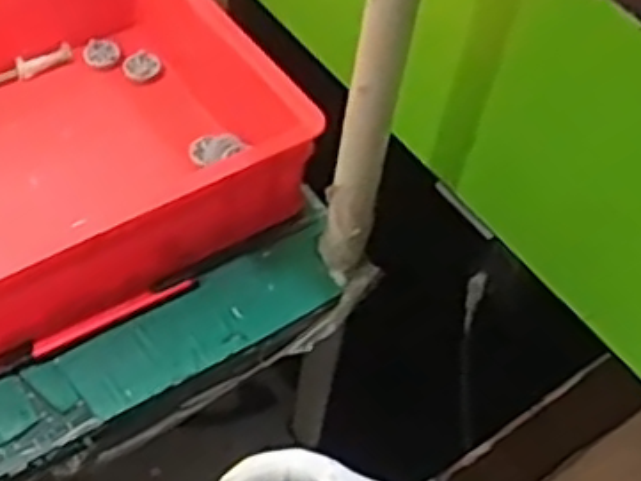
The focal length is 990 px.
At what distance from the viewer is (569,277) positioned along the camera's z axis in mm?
661

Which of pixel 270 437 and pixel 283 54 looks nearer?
pixel 283 54

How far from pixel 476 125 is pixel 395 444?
648 mm

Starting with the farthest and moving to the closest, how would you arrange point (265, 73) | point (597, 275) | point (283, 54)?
1. point (283, 54)
2. point (265, 73)
3. point (597, 275)

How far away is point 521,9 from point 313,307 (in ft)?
0.74

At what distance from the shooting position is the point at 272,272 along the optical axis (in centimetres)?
70.3

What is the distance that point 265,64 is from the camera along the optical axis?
27.69 inches

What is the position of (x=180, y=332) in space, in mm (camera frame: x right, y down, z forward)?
(-93, 61, 652)

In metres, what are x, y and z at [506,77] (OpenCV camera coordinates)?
(0.113, -0.102, 0.661)

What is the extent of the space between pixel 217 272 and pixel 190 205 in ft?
0.18

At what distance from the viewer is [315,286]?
69.9cm

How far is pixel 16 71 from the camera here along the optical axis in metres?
0.80

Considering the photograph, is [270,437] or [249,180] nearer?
[249,180]

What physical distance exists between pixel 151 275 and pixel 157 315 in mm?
31

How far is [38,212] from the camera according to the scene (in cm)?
72.7

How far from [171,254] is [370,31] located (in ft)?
0.69

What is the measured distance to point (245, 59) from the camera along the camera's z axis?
0.72 meters

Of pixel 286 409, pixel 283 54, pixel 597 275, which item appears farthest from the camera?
pixel 286 409

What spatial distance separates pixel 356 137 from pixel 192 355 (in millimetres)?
173

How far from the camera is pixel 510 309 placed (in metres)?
1.10

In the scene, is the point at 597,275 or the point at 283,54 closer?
the point at 597,275

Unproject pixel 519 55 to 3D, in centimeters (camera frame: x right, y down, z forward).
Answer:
(11.8, -11.2, 64.5)

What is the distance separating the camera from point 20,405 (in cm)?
60.9
